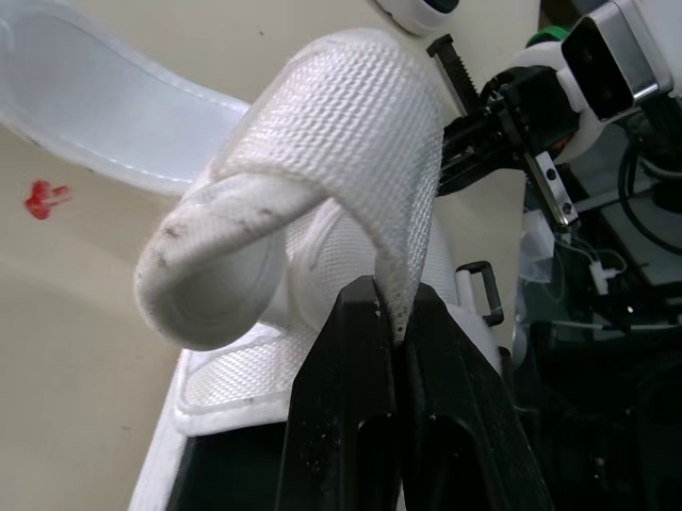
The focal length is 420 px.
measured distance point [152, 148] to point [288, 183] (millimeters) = 115
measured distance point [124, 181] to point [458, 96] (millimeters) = 177
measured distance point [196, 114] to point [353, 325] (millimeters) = 135
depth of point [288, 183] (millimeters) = 61
